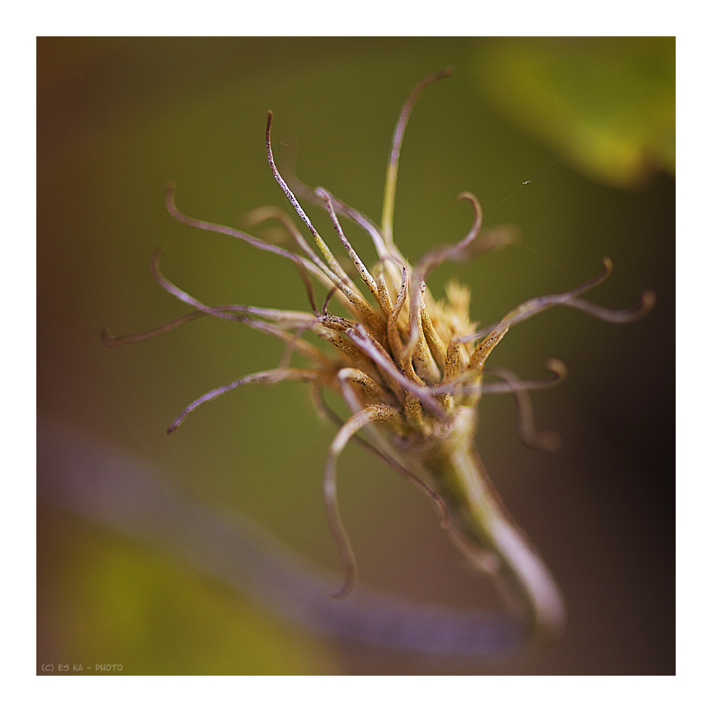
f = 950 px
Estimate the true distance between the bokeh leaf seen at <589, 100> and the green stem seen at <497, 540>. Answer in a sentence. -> From the bokeh leaf seen at <589, 100> to the green stem seen at <497, 540> it is 0.049 metres.
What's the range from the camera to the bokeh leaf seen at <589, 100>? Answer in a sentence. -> The camera depth at the bokeh leaf seen at <589, 100> is 0.097 metres.
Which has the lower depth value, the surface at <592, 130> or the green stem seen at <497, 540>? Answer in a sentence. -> The nearer to the camera, of the surface at <592, 130> and the green stem seen at <497, 540>, is the green stem seen at <497, 540>.
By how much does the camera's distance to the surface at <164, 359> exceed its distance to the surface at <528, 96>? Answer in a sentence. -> How much farther the surface at <164, 359> is than the surface at <528, 96> from the camera: 0.025 metres.
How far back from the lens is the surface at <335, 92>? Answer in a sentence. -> In camera coordinates, the surface at <335, 92> has a depth of 0.111 metres.
